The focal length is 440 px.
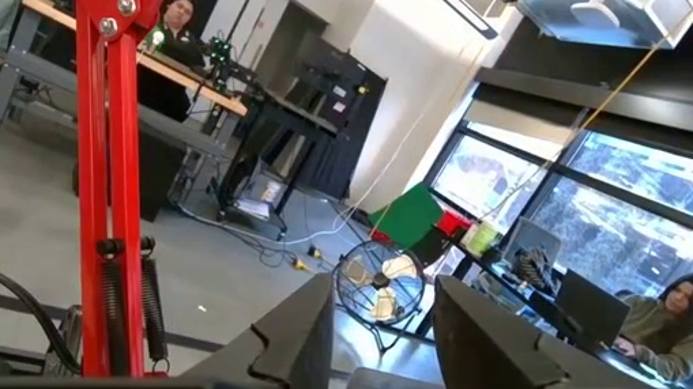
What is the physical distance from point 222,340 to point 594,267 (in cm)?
285.7

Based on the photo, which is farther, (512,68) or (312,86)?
(512,68)

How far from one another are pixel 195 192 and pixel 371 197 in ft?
6.820

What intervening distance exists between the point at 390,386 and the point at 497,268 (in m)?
2.266

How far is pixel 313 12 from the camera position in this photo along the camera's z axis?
14.548ft

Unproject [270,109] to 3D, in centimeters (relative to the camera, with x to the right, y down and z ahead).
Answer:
(-54.3, -60.2, 315.9)

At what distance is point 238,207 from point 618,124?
309.3cm

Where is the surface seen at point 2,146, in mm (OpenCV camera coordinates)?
(-1975, -277, 2489)

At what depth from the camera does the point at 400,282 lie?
2.825 meters

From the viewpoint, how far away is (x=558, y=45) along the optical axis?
421.4cm

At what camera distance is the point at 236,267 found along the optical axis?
2.654 meters

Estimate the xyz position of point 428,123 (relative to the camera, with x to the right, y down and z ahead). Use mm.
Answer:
(881, -770, 4831)

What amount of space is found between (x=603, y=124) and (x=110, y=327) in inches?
165.18

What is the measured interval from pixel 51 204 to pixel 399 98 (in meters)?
3.383

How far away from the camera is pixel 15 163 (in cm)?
237.7

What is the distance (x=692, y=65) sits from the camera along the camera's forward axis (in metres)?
3.258

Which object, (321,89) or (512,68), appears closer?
(321,89)

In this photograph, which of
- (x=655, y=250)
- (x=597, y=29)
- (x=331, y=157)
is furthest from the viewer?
(x=331, y=157)

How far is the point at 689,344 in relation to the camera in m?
2.281

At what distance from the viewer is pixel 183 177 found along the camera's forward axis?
3.139m

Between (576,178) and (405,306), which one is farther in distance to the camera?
(576,178)

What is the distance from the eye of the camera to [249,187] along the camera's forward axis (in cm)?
340.4

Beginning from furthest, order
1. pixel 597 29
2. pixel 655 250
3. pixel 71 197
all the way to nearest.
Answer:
1. pixel 597 29
2. pixel 655 250
3. pixel 71 197
